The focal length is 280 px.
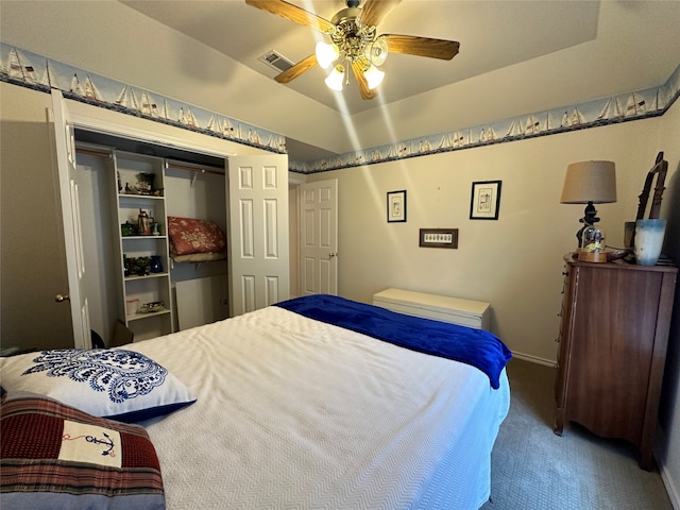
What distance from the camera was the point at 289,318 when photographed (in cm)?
207

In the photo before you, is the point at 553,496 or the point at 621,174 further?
the point at 621,174

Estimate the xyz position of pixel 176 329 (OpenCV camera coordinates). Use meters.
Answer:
(-1.96, 0.90, 3.31)

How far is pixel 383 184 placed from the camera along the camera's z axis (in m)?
3.81

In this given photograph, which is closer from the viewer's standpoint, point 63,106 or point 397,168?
point 63,106

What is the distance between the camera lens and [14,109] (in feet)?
5.90

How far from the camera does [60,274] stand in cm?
204

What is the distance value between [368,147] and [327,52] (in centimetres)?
247

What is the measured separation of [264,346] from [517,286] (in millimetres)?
2684

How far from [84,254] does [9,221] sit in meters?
0.90

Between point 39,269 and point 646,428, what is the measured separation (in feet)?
13.1

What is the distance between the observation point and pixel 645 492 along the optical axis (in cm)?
145

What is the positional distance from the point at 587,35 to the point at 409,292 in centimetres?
274

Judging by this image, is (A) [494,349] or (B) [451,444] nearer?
(B) [451,444]

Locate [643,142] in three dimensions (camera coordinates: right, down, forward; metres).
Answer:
(2.52, -0.93, 2.29)

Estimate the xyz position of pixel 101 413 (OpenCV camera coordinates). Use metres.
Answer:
(-0.74, 0.49, 0.86)

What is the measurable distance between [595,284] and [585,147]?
1592 mm

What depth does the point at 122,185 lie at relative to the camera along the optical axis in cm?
283

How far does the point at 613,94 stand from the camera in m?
2.35

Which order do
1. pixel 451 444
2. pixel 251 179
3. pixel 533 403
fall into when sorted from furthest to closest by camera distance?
pixel 251 179 → pixel 533 403 → pixel 451 444

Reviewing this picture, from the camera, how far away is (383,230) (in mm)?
3881

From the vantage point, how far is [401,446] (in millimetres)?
856

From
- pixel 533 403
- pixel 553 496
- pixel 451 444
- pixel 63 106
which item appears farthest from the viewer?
pixel 533 403
